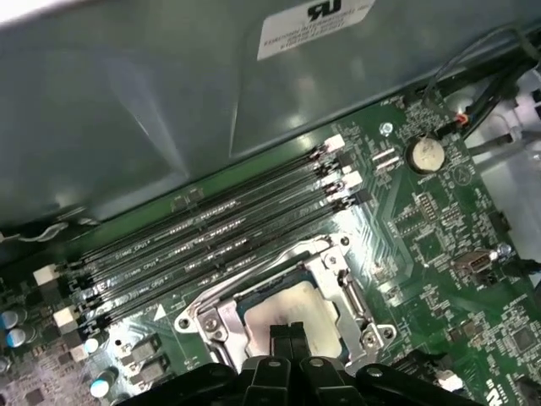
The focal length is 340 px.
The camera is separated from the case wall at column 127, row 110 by 7.7 cm.
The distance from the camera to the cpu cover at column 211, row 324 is 16.6 cm.
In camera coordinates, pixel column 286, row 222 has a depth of 17.8 cm.
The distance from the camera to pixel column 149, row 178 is 14.6 cm.
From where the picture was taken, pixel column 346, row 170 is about 16.9 cm away.
